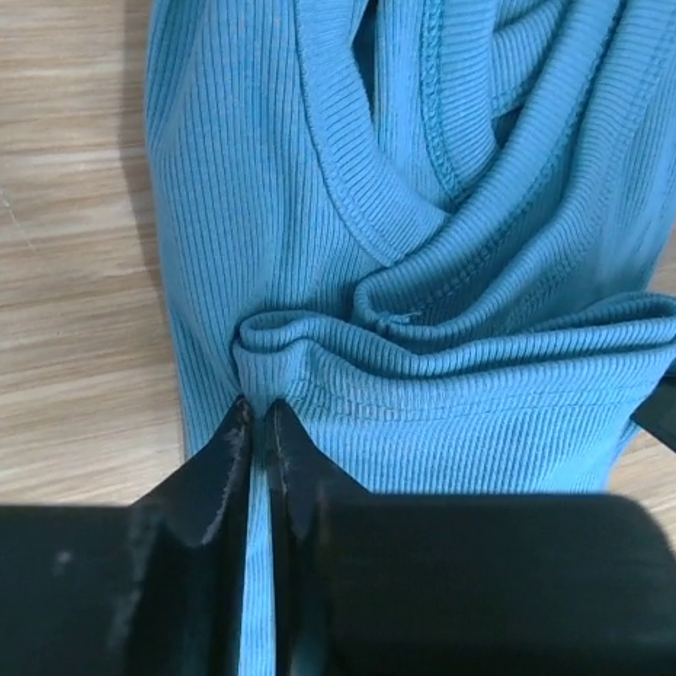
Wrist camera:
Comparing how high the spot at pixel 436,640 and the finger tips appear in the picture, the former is lower.
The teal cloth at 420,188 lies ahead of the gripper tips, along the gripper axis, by 4 cm.
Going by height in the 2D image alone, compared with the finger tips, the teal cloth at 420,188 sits higher.
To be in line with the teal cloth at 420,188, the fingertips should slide 4 cm to the right.
